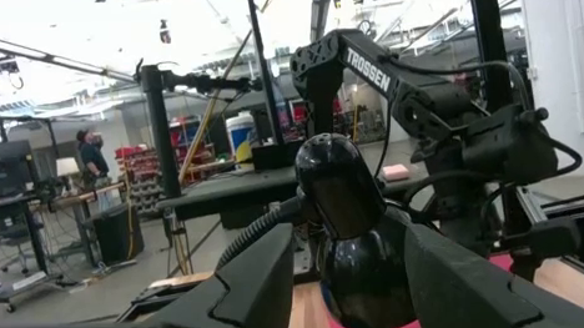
Is point (82,183) nearer the camera than point (580,91), or is it the reverse?
[A] point (580,91)
[B] point (82,183)
-> A
From point (235,5), how far is point (82,183)?
[A] 262 centimeters
[B] 147 centimeters
-> A
Which is nearer in depth, point (156,111) or point (235,5)?
[A] point (235,5)
[B] point (156,111)
-> B
Point (444,105) is less than 20 centimeters from camera, true?
[A] No
[B] Yes
-> A
As seen in the photo, which lies farther from the camera: point (346,147) or point (432,126)?
[A] point (432,126)
[B] point (346,147)
-> A
